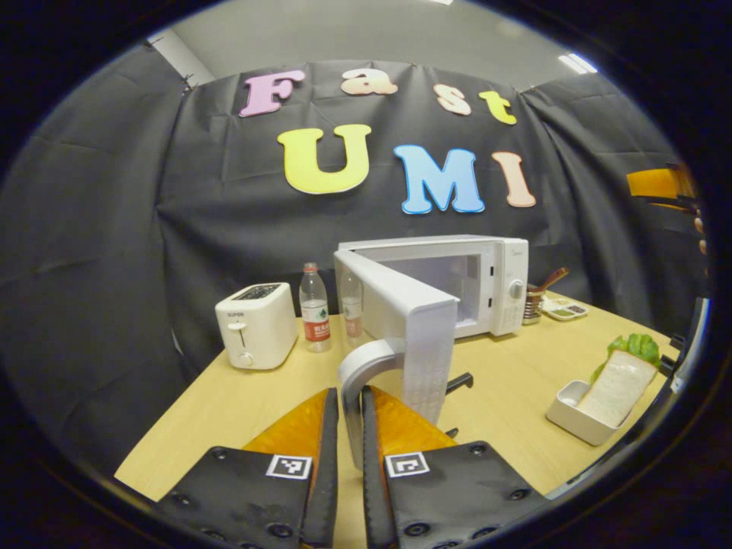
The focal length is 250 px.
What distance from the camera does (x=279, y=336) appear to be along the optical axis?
0.522 meters

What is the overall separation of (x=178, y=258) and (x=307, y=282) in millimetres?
556

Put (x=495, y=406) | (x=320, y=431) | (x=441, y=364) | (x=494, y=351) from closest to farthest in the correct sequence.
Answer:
(x=320, y=431) < (x=441, y=364) < (x=495, y=406) < (x=494, y=351)

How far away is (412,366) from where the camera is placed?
12.9cm

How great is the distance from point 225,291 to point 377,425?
852 millimetres

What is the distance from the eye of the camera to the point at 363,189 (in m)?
0.818

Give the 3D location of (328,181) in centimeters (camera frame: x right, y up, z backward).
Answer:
(-12.7, 36.9, -78.9)

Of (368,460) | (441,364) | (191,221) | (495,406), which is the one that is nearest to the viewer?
(368,460)

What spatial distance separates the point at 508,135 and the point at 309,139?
3.176ft

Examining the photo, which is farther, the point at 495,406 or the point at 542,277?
the point at 542,277

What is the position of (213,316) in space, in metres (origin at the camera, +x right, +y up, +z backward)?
(-0.570, -0.180, -0.772)

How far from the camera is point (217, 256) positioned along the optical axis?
74.2 centimetres

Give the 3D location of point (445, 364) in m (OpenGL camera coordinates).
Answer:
(0.050, -0.062, -0.134)

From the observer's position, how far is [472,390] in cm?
37.1

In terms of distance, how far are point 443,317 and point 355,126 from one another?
0.954 meters

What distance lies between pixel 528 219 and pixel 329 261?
90.2cm

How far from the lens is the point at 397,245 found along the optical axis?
47.8 cm

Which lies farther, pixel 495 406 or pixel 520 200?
pixel 520 200

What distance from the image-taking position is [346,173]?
0.796m

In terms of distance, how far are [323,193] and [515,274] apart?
657 millimetres

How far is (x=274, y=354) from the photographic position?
1.615ft

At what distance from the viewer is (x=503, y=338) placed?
0.552 meters

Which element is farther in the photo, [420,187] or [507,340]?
[420,187]
